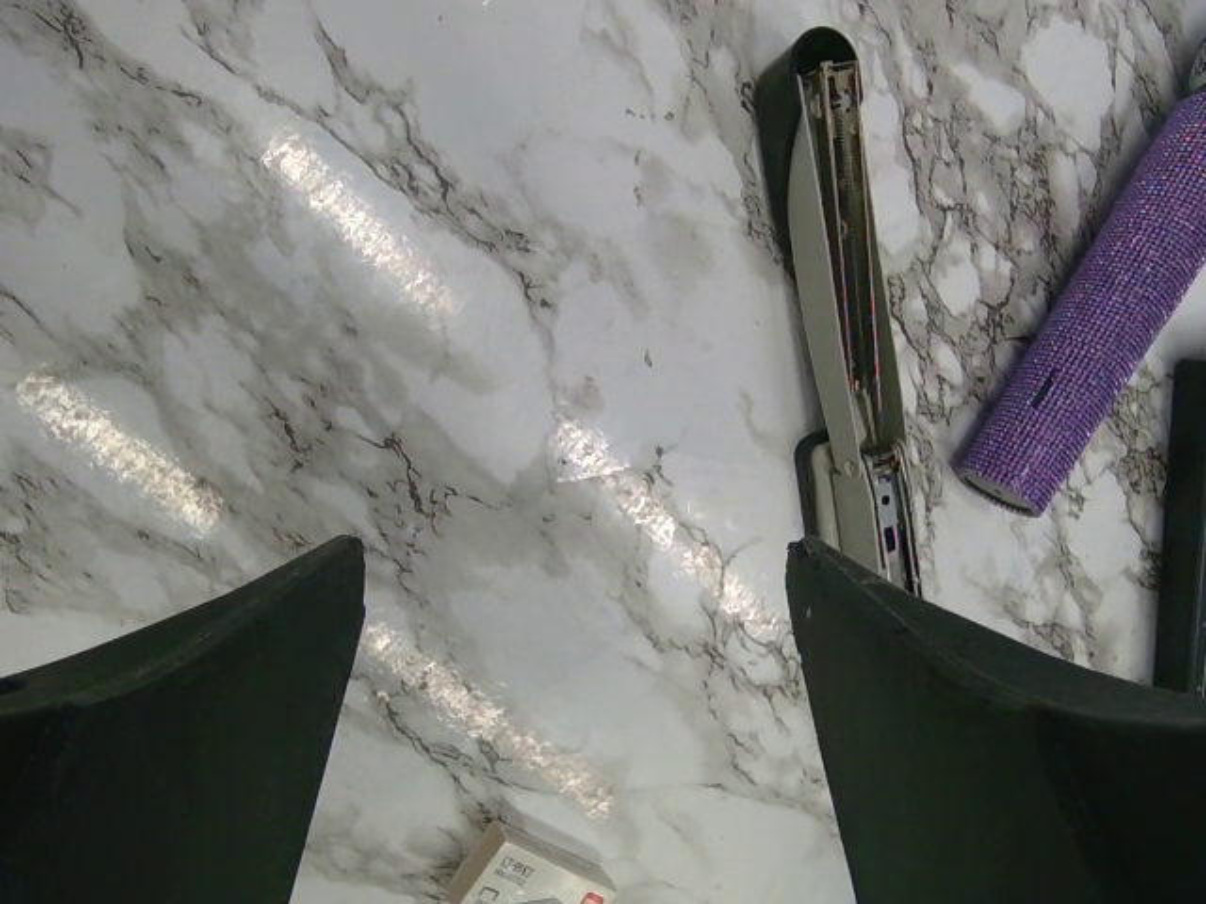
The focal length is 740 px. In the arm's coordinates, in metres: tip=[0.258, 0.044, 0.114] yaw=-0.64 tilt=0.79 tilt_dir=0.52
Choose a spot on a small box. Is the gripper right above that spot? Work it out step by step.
Small box: at (513, 867)
Going straight down, the gripper lands at: (472, 472)
Offset right in the image: about 0.008 m
Offset up in the image: about -0.139 m
Image right, in the arm's axes = (cos(yaw), sin(yaw)) = (cos(-0.64), sin(-0.64)) = (0.802, -0.597)
Image up, in the arm's axes = (-sin(yaw), cos(yaw)) = (0.597, 0.802)
Move = offset right * image right + offset up * image up = 0.008 * (0.802, -0.597) + (-0.139) * (0.597, 0.802) = (-0.077, -0.116) m
Goal = tip + move = (0.258, 0.044) + (-0.077, -0.116) = (0.181, -0.072) m
Distance to move = sqrt((-0.077)^2 + (-0.116)^2) = 0.139 m
Lined up (within 0.02 m)? 0.139 >= 0.02, so no
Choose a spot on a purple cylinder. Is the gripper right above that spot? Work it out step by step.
Purple cylinder: at (1144, 258)
Going straight down, the gripper lands at: (472, 472)
Offset right in the image: about 0.260 m
Offset up in the image: about 0.075 m
Image right, in the arm's axes = (cos(yaw), sin(yaw)) = (cos(-0.64), sin(-0.64)) = (0.802, -0.597)
Image up, in the arm's axes = (-sin(yaw), cos(yaw)) = (0.597, 0.802)
Move = offset right * image right + offset up * image up = 0.260 * (0.802, -0.597) + 0.075 * (0.597, 0.802) = (0.253, -0.095) m
Goal = tip + move = (0.258, 0.044) + (0.253, -0.095) = (0.511, -0.051) m
Distance to move = sqrt(0.253^2 + (-0.095)^2) = 0.270 m
Lined up (within 0.02 m)? 0.270 >= 0.02, so no
